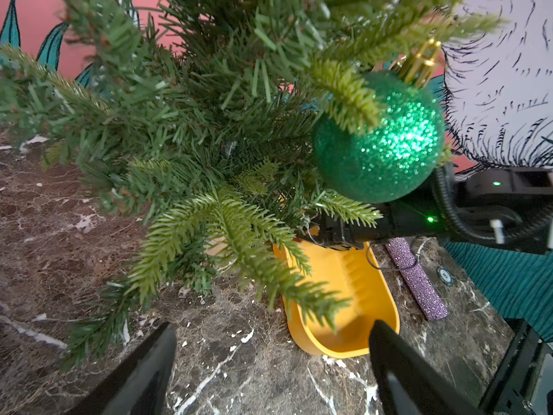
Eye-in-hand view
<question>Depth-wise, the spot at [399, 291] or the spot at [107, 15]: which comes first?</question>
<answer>spot at [107, 15]</answer>
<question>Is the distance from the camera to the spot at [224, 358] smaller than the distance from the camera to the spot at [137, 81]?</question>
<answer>no</answer>
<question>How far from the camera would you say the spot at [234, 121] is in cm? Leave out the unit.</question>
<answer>14.8</answer>
